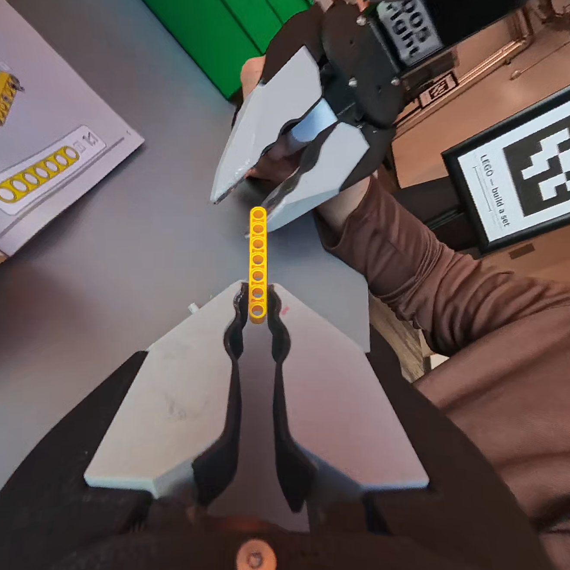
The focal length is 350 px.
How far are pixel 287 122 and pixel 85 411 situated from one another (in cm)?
17.2

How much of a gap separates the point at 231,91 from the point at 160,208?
186mm

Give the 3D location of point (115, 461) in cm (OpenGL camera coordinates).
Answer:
(-3.3, -3.4, -6.2)

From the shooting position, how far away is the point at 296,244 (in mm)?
328

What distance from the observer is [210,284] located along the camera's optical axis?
20.7 centimetres

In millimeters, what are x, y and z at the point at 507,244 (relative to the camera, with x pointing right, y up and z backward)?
(472, 80, -796)

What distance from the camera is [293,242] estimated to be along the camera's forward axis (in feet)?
1.069

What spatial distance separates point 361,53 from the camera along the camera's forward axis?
0.227 meters

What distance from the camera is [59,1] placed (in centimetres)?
21.3

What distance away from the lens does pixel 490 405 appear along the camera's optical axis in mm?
308

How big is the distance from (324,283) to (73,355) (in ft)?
0.812

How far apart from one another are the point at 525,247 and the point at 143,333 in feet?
17.992

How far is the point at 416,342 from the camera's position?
1101 mm

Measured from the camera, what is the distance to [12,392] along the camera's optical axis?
0.343ft

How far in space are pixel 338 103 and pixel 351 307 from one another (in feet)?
0.651

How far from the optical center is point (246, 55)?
0.313m

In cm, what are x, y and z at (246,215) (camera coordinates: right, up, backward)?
(-3.2, 5.3, -28.0)
